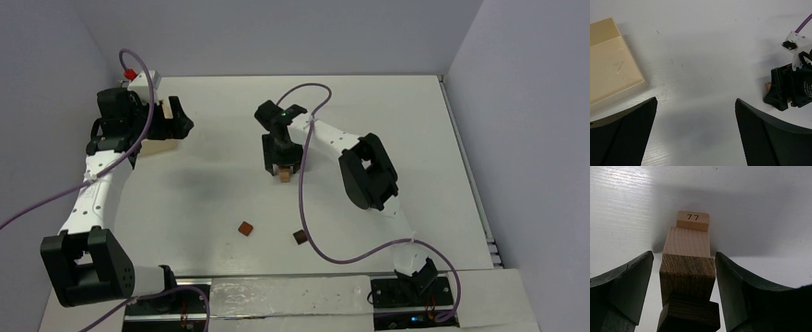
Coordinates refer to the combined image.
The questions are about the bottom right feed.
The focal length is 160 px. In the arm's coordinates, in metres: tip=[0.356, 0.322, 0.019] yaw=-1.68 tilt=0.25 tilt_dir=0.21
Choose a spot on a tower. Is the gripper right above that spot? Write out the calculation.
Tower: pixel (688, 274)
Going straight down, the gripper lands at: (684, 252)
Error right in the image ≈ 0.010 m
Error up in the image ≈ 0.039 m (measured parallel to the ground, though from here the point appears below the landing spot)
Image right, in the arm's axes = (cos(yaw), sin(yaw)) = (cos(-1.68), sin(-1.68)) = (-0.109, -0.994)
Image up, in the arm's axes = (-sin(yaw), cos(yaw)) = (0.994, -0.109)
Move = error right * image right + error up * image up = 0.010 * (-0.109, -0.994) + 0.039 * (0.994, -0.109) = (0.038, -0.014) m
Goal = tip + move = (0.356, 0.322) + (0.038, -0.014) = (0.394, 0.308) m
Distance to move = sqrt(0.038^2 + (-0.014)^2) = 0.040 m
Lined up (within 0.02 m)? 0.040 >= 0.02, so no
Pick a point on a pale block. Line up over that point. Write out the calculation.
Pale block: pixel (686, 242)
Going straight down, the gripper lands at: (684, 252)
Error right in the image ≈ 0.006 m
Error up in the image ≈ 0.039 m
Image right, in the arm's axes = (cos(yaw), sin(yaw)) = (cos(-1.68), sin(-1.68)) = (-0.109, -0.994)
Image up, in the arm's axes = (-sin(yaw), cos(yaw)) = (0.994, -0.109)
Move = error right * image right + error up * image up = 0.006 * (-0.109, -0.994) + 0.039 * (0.994, -0.109) = (0.038, -0.010) m
Goal = tip + move = (0.356, 0.322) + (0.038, -0.010) = (0.394, 0.312) m
Distance to move = sqrt(0.038^2 + (-0.010)^2) = 0.039 m
Already lined up (within 0.02 m)? 0.039 >= 0.02, so no
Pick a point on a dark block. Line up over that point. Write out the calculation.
Dark block: pixel (689, 316)
Going straight down, the gripper lands at: (684, 252)
Error right in the image ≈ 0.012 m
Error up in the image ≈ 0.020 m (measured parallel to the ground, though from here the point appears below the landing spot)
Image right, in the arm's axes = (cos(yaw), sin(yaw)) = (cos(-1.68), sin(-1.68)) = (-0.109, -0.994)
Image up, in the arm's axes = (-sin(yaw), cos(yaw)) = (0.994, -0.109)
Move = error right * image right + error up * image up = 0.012 * (-0.109, -0.994) + 0.020 * (0.994, -0.109) = (0.019, -0.014) m
Goal = tip + move = (0.356, 0.322) + (0.019, -0.014) = (0.375, 0.308) m
Distance to move = sqrt(0.019^2 + (-0.014)^2) = 0.024 m
Already lined up (within 0.02 m)? 0.024 >= 0.02, so no
